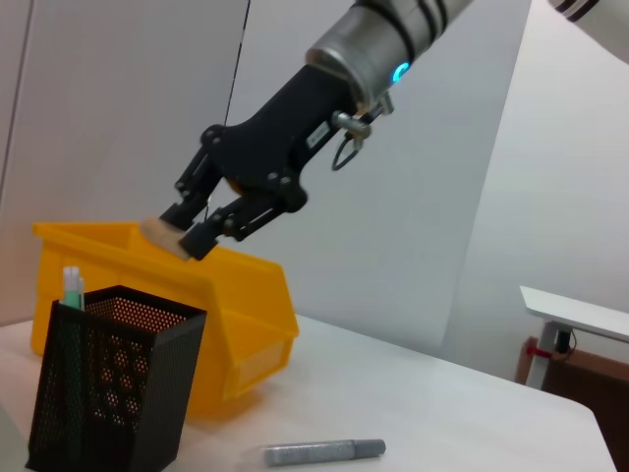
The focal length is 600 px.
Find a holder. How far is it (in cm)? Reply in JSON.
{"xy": [113, 384], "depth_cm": 35.8}
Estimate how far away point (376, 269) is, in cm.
88.5
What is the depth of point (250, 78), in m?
0.919
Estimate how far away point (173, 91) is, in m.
0.789
